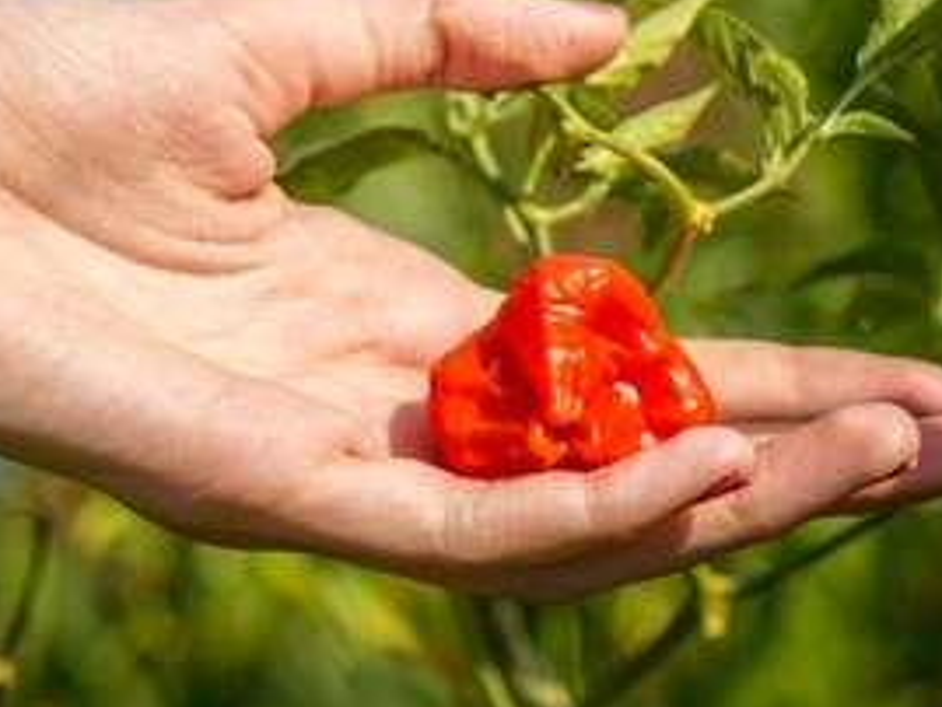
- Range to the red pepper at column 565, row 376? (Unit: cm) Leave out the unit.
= 58.9
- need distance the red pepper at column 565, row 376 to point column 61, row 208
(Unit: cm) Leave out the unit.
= 8.6
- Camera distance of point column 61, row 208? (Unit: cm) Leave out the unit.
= 61.2
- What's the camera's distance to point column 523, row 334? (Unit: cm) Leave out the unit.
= 59.4
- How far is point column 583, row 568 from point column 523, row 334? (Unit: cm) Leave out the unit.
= 3.8
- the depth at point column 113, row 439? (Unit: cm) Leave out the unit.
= 57.3
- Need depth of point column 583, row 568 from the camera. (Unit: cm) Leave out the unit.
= 58.0
